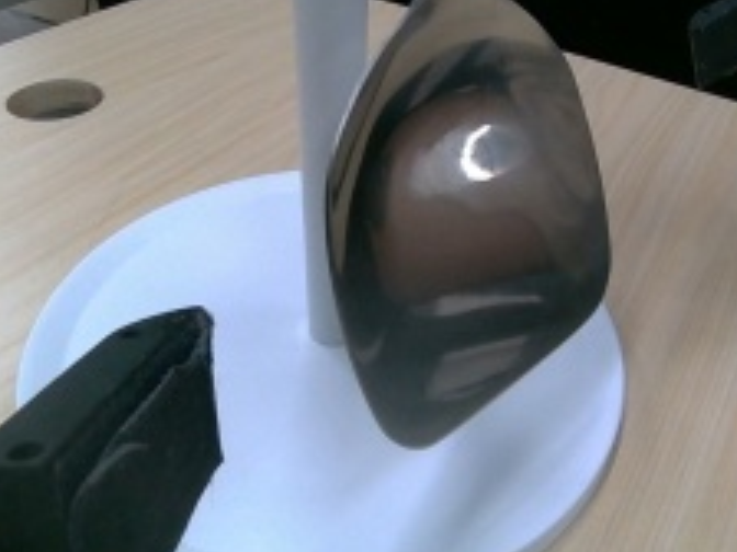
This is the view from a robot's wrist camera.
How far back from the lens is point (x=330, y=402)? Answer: About 23.9 cm from the camera.
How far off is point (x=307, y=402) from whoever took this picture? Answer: 23.9 cm.
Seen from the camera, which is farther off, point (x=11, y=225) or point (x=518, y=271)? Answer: Point (x=11, y=225) is further.
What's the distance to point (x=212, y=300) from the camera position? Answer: That's 27.7 cm.
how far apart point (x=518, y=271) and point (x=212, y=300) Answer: roughly 15.4 cm
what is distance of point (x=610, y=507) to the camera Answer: Looks like 21.9 cm.
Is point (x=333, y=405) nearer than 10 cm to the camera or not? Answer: no
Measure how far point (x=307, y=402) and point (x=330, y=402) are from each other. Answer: Best guess: 0.8 cm.
